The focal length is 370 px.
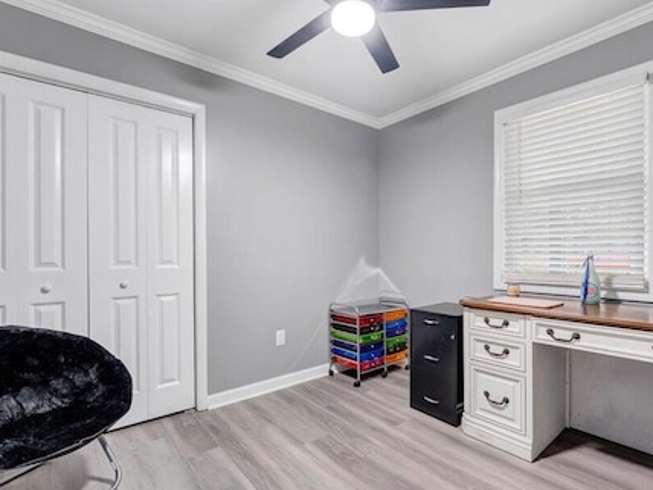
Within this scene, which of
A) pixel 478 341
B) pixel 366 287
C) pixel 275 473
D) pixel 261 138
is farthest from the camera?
pixel 366 287

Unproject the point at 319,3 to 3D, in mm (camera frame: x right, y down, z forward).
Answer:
(-30, -1293, 2061)

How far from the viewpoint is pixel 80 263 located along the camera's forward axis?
218 cm

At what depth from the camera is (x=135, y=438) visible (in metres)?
2.17

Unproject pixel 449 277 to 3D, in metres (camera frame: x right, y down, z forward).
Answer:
(1.04, 0.28, 3.03)

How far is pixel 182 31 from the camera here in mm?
2351

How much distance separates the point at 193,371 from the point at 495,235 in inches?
93.3

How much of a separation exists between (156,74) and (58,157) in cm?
80

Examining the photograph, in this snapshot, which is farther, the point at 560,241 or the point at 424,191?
the point at 424,191

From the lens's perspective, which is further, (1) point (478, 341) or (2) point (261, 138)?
(2) point (261, 138)

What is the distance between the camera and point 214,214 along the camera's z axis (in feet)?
8.78

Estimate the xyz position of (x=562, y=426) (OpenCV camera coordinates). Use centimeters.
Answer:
(147, 113, 216)

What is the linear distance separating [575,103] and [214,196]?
2.46 m

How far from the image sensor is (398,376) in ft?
10.4

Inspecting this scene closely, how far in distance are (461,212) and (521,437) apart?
65.9 inches

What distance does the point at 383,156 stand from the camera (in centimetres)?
373

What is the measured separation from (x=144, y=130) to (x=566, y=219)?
2760 mm

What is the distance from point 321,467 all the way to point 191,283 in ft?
4.80

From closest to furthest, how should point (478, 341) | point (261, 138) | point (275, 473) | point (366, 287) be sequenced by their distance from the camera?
1. point (275, 473)
2. point (478, 341)
3. point (261, 138)
4. point (366, 287)

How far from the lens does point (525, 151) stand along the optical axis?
8.33 feet

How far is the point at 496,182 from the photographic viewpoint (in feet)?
8.76

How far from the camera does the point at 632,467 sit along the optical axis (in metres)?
1.76

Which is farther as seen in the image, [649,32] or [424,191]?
[424,191]
